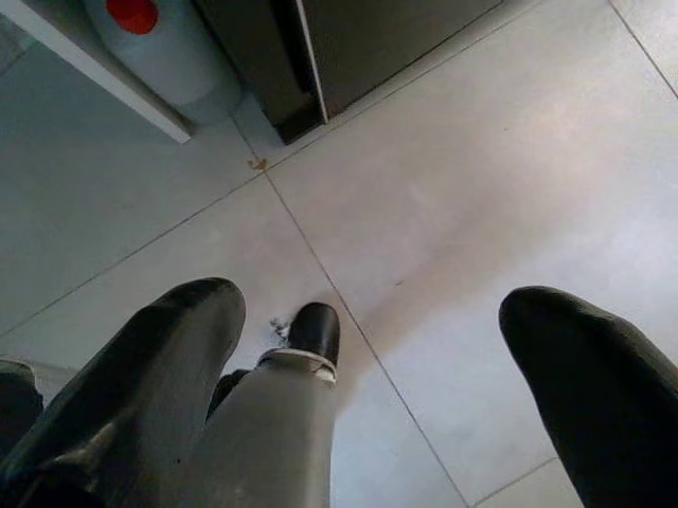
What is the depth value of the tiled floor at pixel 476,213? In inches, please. Close to 24.1 in.
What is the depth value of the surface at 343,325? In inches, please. Close to 24.3 in.
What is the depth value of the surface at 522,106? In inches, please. Close to 24.2 in.
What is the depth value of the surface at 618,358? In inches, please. Close to 2.7 in.
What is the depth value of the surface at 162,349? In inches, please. Close to 2.6 in.
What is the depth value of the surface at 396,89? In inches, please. Close to 24.2 in.
